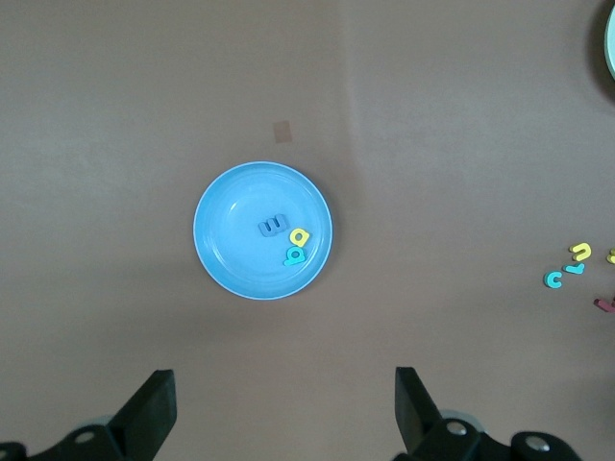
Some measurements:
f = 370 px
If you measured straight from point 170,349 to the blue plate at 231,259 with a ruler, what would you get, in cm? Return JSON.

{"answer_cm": 17.6}

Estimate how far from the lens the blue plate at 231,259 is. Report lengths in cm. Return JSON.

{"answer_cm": 55.5}

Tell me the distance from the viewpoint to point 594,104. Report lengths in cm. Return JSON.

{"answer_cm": 52.6}

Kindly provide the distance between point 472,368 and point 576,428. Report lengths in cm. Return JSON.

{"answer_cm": 19.3}

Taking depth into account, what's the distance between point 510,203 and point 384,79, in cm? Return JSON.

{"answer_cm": 25.8}

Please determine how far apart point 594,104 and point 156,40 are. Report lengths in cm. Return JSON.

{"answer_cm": 63.1}

